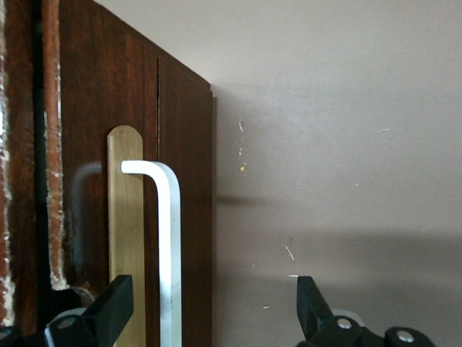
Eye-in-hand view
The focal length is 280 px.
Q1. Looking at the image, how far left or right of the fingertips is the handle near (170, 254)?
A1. Best guess: 2.5 cm left.

